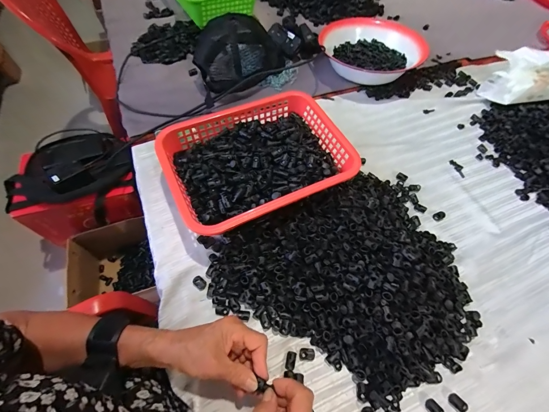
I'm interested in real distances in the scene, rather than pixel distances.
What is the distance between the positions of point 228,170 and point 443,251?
0.377m

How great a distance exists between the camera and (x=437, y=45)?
76.7cm

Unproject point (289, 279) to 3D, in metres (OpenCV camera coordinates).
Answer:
(0.022, 0.109, 0.401)

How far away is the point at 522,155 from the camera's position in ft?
1.841

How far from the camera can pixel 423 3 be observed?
905 mm

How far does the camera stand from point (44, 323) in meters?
0.309

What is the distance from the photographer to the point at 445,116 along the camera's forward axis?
62.9 cm

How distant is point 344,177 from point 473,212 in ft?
0.904

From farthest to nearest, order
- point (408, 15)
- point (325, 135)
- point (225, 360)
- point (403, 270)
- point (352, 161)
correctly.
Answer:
point (408, 15), point (325, 135), point (352, 161), point (403, 270), point (225, 360)

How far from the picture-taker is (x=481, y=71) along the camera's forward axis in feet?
2.352

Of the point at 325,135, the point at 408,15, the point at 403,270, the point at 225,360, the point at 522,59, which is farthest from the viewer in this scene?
the point at 408,15

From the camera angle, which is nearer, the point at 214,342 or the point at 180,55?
the point at 214,342

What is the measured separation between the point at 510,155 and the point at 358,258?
1.469 ft

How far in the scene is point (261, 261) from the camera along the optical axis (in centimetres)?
41.0

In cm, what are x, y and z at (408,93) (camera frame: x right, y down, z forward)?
(32.6, -27.3, 65.4)

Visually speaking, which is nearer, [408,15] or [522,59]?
[522,59]

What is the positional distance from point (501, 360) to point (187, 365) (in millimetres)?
427

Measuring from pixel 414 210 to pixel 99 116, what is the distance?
4.007 ft

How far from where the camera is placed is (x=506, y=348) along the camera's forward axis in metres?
0.390

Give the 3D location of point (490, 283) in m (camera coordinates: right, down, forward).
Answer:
(0.347, 0.124, 0.432)

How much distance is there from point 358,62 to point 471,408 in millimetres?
712

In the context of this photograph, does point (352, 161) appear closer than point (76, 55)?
Yes

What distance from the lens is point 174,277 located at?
1.342 ft
